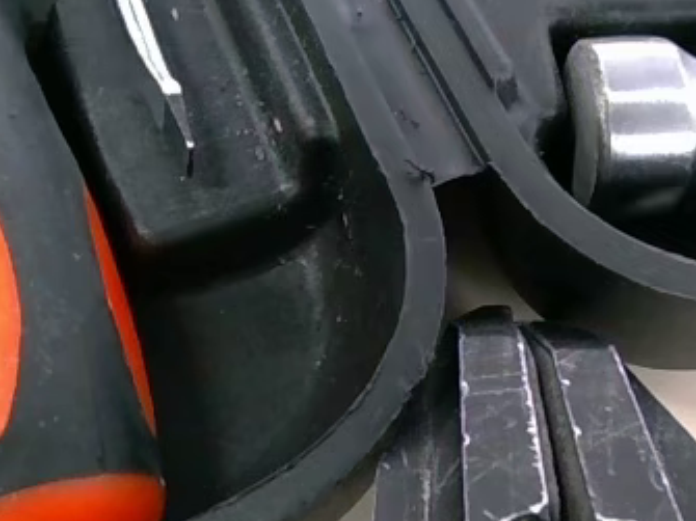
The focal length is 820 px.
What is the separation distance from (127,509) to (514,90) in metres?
0.067

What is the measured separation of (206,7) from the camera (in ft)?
0.414

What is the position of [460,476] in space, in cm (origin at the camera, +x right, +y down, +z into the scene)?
(0.9, 1.8, 6.6)

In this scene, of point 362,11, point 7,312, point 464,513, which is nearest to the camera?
point 464,513

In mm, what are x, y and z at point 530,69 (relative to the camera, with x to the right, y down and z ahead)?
(24, -25, 109)

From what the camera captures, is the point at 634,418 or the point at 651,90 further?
the point at 651,90

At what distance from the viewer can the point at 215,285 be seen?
11.4cm

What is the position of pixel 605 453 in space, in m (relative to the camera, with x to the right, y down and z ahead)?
(0.021, 0.016, 0.064)

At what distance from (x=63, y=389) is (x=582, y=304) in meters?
0.056

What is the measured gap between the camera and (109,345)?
91 mm

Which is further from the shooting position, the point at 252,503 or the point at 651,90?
the point at 651,90

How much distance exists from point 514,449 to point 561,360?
0.017 meters

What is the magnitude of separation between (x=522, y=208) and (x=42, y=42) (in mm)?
73

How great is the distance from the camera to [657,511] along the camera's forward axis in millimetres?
58

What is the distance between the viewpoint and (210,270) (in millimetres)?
112

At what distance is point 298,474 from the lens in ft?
0.229

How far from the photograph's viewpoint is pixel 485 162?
97 mm

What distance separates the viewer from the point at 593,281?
86mm

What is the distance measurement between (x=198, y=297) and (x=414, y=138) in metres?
0.037

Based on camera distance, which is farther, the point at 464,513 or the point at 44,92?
the point at 44,92

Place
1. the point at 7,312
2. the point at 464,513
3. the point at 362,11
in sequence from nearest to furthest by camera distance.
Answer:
the point at 464,513, the point at 7,312, the point at 362,11

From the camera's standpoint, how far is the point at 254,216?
108mm
